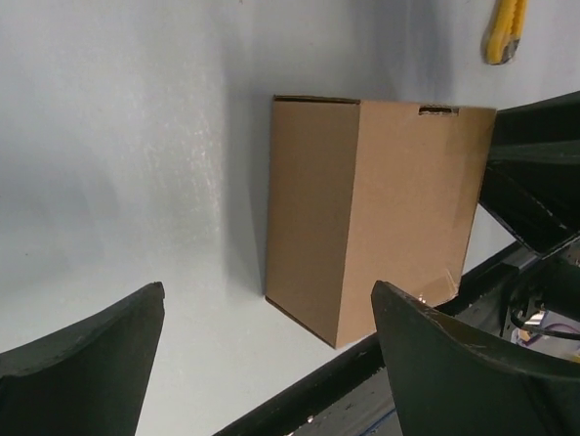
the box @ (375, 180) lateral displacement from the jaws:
46mm right
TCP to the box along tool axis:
39mm
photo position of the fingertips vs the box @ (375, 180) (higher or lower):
lower
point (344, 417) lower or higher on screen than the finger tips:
lower
